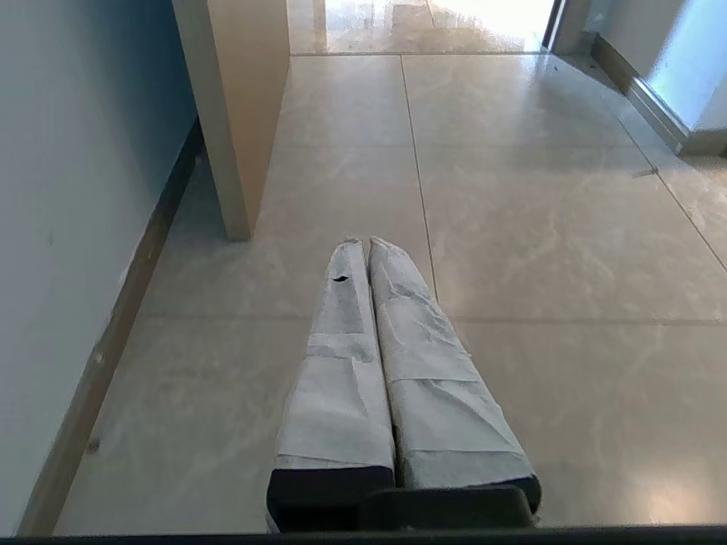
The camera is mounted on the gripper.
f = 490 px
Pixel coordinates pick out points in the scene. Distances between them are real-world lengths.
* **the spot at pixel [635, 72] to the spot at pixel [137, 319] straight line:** 1.58 m.
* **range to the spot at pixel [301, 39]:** 1.92 m.
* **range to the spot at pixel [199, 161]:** 1.31 m.
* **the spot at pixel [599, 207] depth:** 1.22 m.
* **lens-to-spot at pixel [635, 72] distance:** 1.58 m.
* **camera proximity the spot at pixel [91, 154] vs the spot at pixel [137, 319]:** The spot at pixel [91, 154].
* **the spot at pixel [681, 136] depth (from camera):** 1.37 m.
